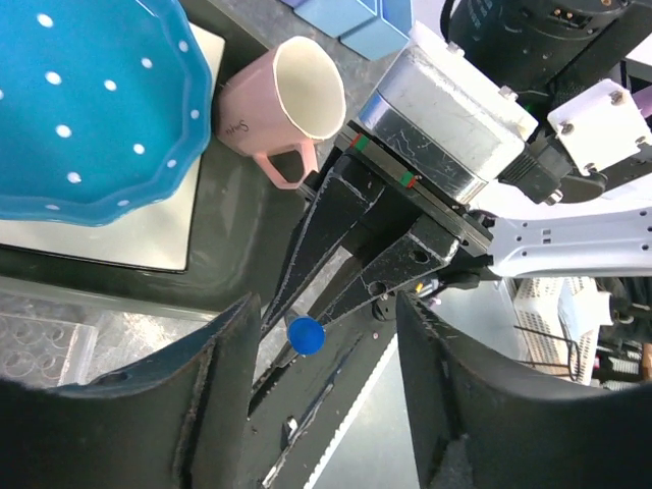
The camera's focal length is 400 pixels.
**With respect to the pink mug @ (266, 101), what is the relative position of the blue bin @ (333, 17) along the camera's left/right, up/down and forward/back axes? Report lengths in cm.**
5.3 right, 16.3 up, 16.8 forward

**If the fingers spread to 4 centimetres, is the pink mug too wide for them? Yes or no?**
Yes

